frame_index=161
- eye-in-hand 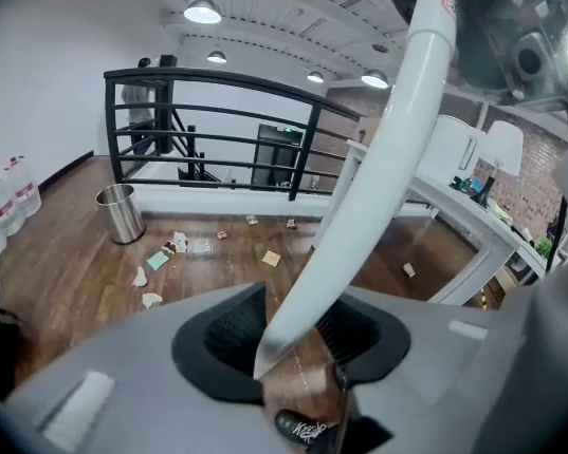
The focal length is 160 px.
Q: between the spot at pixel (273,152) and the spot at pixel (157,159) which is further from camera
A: the spot at pixel (273,152)
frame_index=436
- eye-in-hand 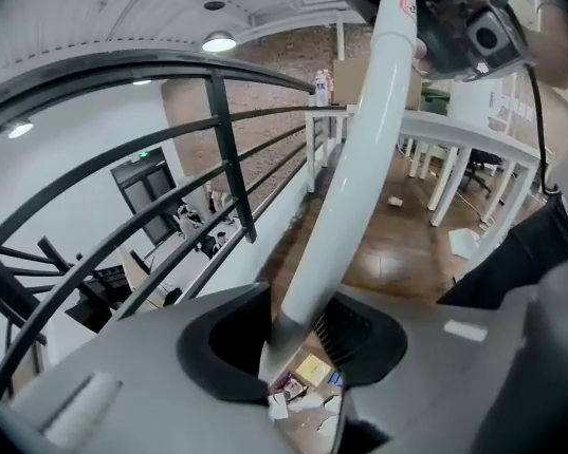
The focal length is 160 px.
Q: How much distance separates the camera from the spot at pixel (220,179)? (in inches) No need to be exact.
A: roughly 190 inches
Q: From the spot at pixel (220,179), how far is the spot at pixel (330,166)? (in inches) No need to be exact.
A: roughly 158 inches
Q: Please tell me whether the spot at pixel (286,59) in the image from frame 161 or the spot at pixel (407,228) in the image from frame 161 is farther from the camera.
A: the spot at pixel (286,59) in the image from frame 161
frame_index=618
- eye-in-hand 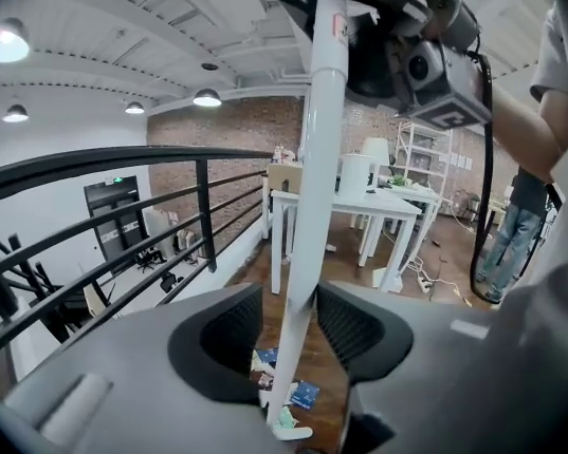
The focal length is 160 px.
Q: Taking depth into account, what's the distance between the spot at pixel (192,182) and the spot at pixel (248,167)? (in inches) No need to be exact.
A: roughly 77 inches
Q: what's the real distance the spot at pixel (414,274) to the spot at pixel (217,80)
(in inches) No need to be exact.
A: roughly 216 inches
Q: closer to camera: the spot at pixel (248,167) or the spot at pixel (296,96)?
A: the spot at pixel (296,96)
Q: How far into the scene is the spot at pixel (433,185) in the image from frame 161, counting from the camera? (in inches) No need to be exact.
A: roughly 15 inches
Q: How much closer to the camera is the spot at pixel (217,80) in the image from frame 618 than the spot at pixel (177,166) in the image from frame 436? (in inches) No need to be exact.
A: 84 inches
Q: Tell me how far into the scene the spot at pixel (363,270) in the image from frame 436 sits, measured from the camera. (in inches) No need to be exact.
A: roughly 32 inches
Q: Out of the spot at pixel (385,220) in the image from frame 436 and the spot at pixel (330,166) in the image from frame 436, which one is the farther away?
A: the spot at pixel (330,166) in the image from frame 436
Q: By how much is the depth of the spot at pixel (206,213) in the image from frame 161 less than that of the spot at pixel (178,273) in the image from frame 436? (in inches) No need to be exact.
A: 97 inches
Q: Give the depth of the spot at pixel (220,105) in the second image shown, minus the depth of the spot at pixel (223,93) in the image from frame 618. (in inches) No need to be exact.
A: -100 inches
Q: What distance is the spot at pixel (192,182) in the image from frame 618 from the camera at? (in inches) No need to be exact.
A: roughly 171 inches
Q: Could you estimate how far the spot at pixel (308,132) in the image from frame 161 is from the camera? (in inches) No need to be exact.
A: roughly 41 inches
